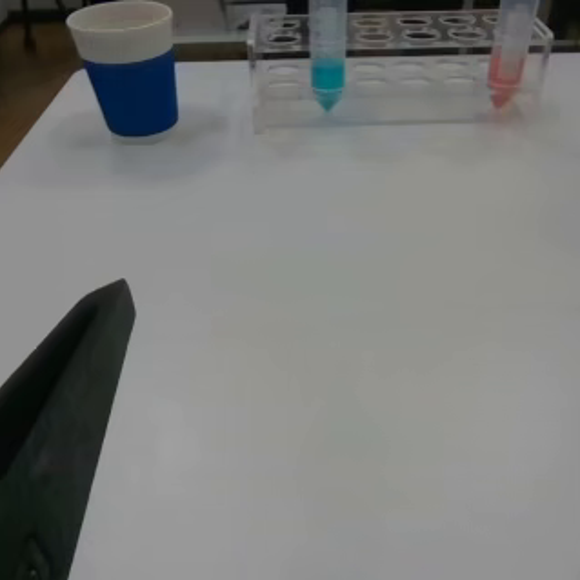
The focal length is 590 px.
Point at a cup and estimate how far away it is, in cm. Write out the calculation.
Pixel: (139, 51)
Edge pixels: (87, 74), (172, 69)
Span in the image = √((172 - 87)² + (74 - 69)²) = 85 px
Real span ≈ 6.4 cm
Distance = focal length · real span / span in the image = 590 · 6.4 / 85 = 44.4 cm
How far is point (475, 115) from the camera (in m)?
0.51
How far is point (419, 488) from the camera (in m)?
0.25
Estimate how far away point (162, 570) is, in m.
0.23
